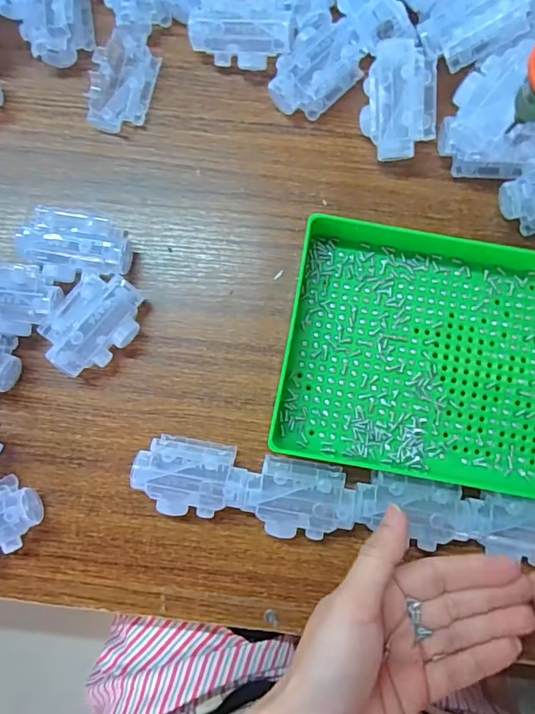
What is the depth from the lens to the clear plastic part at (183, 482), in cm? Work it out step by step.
Edges: (130, 469), (233, 469)
Real span across the line of sight ≈ 6.5 cm
Span in pixels = 233 − 130 = 103 px
Focal length ≈ 500 px
Distance = focal length × real span ÷ span in pixels = 500 × 6.5 ÷ 103 = 31.6 cm
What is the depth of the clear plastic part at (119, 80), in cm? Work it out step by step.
Edges: (134, 33), (106, 133)
Real span across the line of sight ≈ 7.3 cm
Span in pixels = √((134 − 106)² + (133 − 33)²) = 104 px
Distance = focal length × real span ÷ span in pixels = 500 × 7.3 ÷ 104 = 35.1 cm
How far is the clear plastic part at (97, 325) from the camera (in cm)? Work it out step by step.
Edges: (129, 283), (56, 368)
Real span across the line of sight ≈ 7.3 cm
Span in pixels = √((129 − 56)² + (368 − 283)²) = 112 px
Distance = focal length × real span ÷ span in pixels = 500 × 7.3 ÷ 112 = 32.6 cm
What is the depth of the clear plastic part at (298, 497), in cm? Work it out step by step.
Edges: (257, 497), (355, 497)
Real span across the line of sight ≈ 6.2 cm
Span in pixels = 355 − 257 = 98 px
Distance = focal length × real span ÷ span in pixels = 500 × 6.2 ÷ 98 = 31.6 cm
